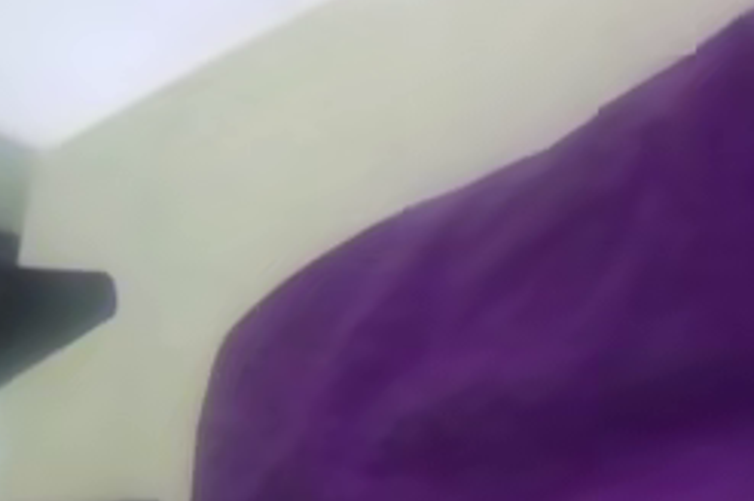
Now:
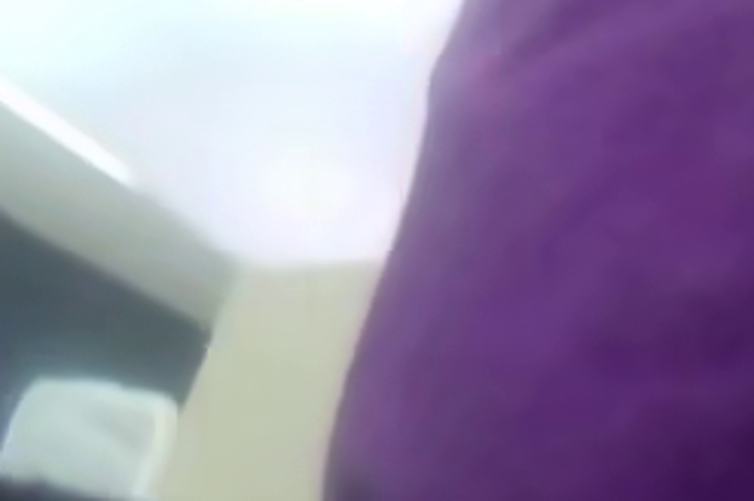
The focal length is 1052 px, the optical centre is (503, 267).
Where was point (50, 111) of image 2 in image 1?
out of view
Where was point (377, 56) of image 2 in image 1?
out of view
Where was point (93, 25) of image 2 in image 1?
out of view
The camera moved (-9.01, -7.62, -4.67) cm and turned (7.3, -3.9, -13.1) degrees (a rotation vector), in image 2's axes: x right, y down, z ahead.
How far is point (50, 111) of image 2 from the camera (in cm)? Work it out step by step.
In image 1: out of view, so can't triangulate
Depth by eye ≈ 110.6 cm
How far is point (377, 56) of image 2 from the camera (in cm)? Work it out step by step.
In image 1: out of view, so can't triangulate
Depth by eye ≈ 75.9 cm
